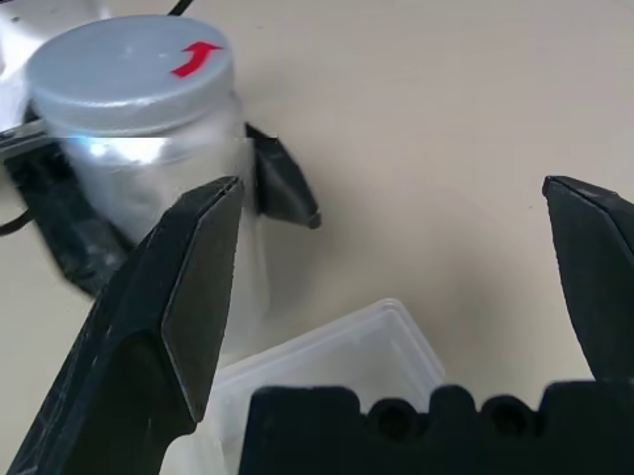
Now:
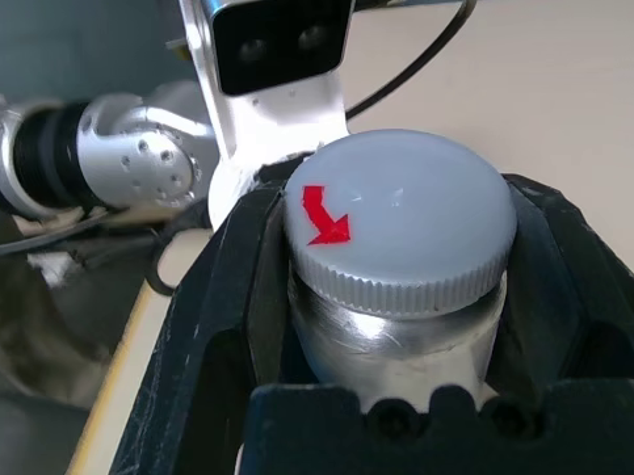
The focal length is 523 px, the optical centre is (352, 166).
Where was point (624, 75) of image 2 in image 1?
[418, 9]
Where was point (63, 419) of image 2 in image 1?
out of view
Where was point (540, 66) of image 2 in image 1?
[347, 7]
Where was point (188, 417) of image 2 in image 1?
on the gripper
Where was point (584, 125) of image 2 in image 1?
[385, 53]
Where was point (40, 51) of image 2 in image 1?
out of view
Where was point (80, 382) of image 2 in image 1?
out of view
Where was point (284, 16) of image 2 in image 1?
out of view
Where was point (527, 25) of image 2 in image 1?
out of view
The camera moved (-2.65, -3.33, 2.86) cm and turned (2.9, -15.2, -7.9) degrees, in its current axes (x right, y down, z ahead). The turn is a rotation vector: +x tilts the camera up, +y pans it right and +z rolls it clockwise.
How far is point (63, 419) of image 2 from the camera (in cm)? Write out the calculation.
Match in image 1: out of view, so can't triangulate
Estimated depth: about 47.7 cm
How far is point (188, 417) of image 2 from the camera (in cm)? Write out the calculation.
Match in image 1: it moves with the camera, so can't triangulate
Estimated depth: about 6.6 cm
